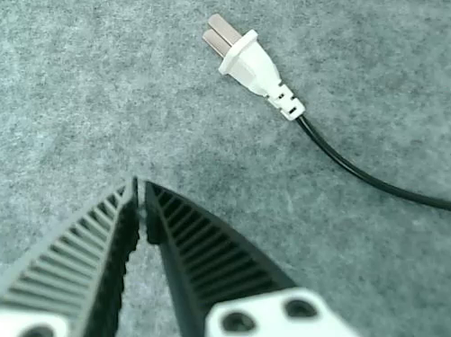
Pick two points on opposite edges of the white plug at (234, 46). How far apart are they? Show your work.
Real size ≈ 4.1 cm
Edges: (214, 15), (272, 104)
Size in pixels = √((272 - 214)² + (104 - 15)²) = 106 px
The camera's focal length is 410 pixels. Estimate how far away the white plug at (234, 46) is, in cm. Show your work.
Depth = focal length × real size / size in pixels = 410 × 4.1 / 106 = 15.9 cm
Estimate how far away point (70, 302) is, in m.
0.079
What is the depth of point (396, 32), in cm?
16.6
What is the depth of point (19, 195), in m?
0.159
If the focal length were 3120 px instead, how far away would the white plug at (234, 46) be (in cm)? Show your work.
Depth = focal length × real size / size in pixels = 3120 × 4.1 / 106 = 120.7 cm
